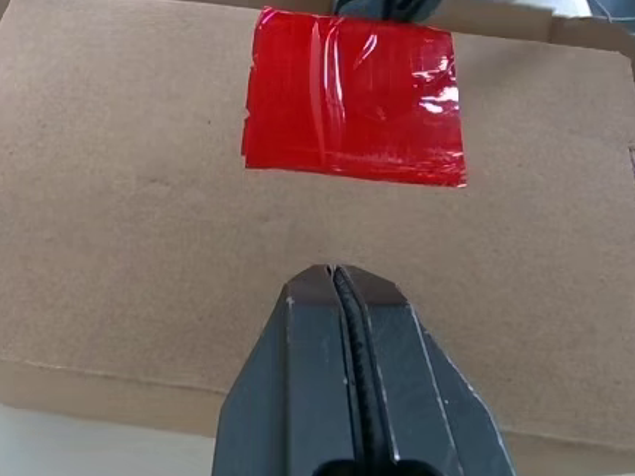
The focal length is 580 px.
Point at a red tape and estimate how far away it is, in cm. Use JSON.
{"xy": [351, 98], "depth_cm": 12.6}
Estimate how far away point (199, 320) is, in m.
0.10
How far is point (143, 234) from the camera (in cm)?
10.8
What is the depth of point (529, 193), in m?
0.12
